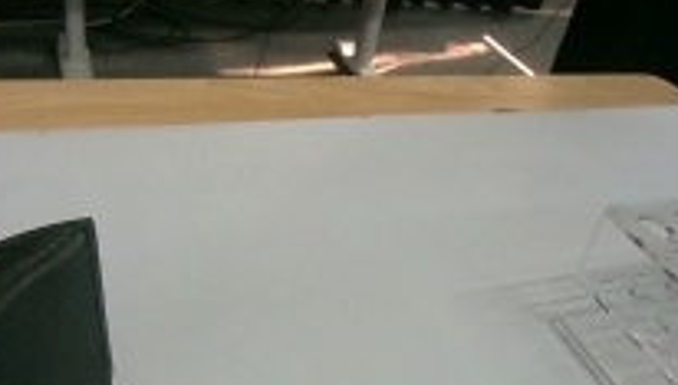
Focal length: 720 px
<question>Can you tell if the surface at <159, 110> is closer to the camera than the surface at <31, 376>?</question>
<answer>no</answer>
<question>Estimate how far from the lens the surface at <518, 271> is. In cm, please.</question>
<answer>37.7</answer>
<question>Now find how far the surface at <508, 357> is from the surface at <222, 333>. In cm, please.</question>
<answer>12.9</answer>
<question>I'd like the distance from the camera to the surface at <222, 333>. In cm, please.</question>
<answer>30.4</answer>
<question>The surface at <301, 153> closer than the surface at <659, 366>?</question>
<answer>no</answer>
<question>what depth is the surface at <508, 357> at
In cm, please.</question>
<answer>32.2</answer>
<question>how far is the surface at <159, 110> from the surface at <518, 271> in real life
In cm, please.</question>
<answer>25.8</answer>
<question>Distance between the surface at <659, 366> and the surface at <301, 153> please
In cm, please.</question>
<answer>23.2</answer>
